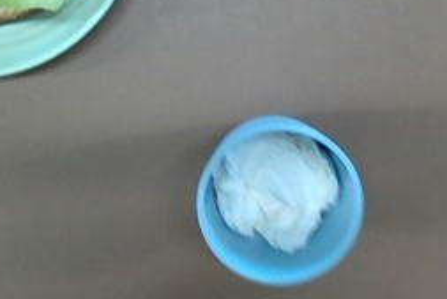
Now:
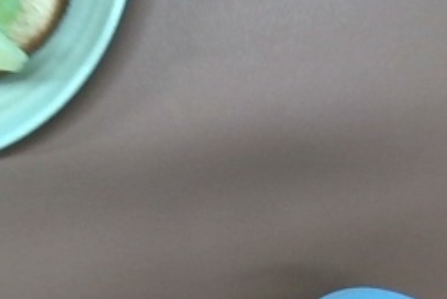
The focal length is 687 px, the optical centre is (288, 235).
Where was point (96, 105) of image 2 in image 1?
[101, 41]
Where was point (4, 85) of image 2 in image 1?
[36, 21]
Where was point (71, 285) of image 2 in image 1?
[73, 177]
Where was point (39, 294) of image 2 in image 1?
[49, 182]
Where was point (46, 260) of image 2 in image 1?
[56, 157]
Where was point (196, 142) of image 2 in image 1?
[174, 75]
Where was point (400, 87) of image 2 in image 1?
[325, 45]
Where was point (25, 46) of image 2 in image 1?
out of view
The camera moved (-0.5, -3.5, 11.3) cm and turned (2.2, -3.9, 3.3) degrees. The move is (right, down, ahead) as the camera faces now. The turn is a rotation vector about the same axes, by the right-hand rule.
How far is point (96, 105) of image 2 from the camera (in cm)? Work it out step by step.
Same point in image 1: (101, 41)
Lens distortion: small
Corrected for the turn = (101, 41) rotated by (-2.2, 3.9, -3.3) degrees = (142, 82)
Shift in x = 142 - 96 = 46 px
Pixels from centre = 142 - 288 = -146 px
Depth = (focal length × move right - pixels from centre × move ahead) / shift = (687 × (-0.5) - (-146) × 11.3) / 46 = (-343.5 - (-1649.8)) / 46 = 1306.3 / 46 = 28.4 cm
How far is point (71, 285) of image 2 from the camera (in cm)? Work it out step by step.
Same point in image 1: (73, 177)
Lens distortion: small
Corrected for the turn = (73, 177) rotated by (-2.2, 3.9, -3.3) degrees = (122, 215)
Shift in y = 215 - 285 = -70 px
Pixels from centre = 215 - 235 = -20 px
Depth = (focal length × move down - pixels from centre × move ahead) / shift = (687 × (-3.5) - (-20) × 11.3) / (-70) = (-2404.5 - (-226)) / (-70) = -2178.5 / (-70) = 31.1 cm
